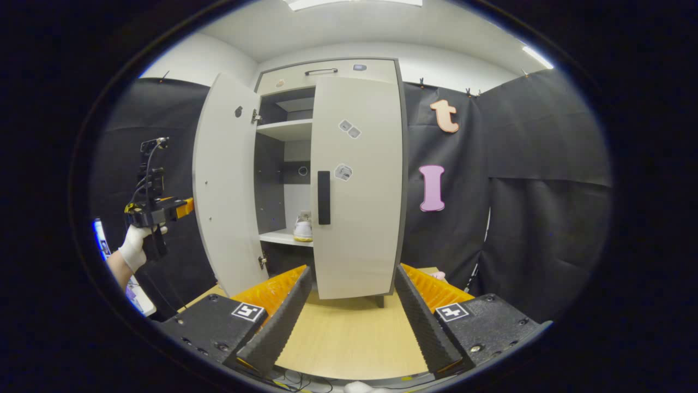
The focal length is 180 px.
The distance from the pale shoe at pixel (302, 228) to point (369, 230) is 9 inches.
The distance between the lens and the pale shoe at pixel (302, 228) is 23 inches.
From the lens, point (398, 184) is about 19 inches away.
